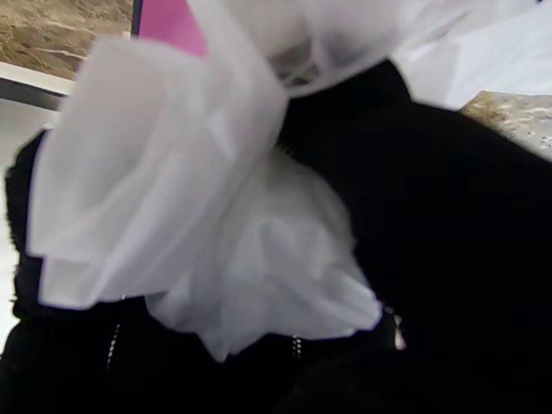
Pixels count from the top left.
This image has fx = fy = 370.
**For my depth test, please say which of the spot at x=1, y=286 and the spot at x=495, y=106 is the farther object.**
The spot at x=495, y=106 is farther.

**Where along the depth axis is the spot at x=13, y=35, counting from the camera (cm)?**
I'd estimate 24.4 centimetres.

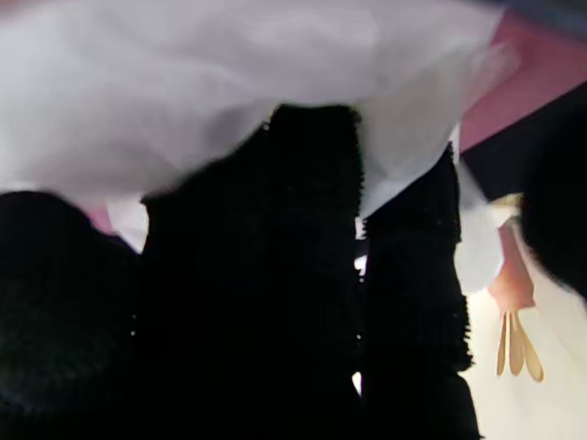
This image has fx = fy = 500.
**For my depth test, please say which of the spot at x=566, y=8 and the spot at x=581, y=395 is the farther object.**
The spot at x=581, y=395 is farther.

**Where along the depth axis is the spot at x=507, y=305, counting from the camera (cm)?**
I'd estimate 55.4 centimetres.

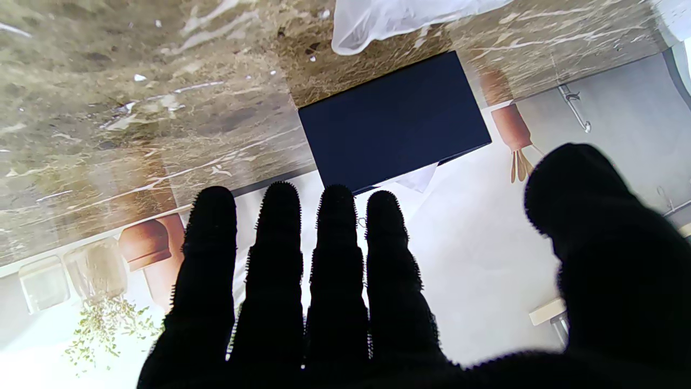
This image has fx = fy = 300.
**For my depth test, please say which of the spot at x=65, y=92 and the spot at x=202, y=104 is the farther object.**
The spot at x=202, y=104 is farther.

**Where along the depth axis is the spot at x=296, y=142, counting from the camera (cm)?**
I'd estimate 32.7 centimetres.

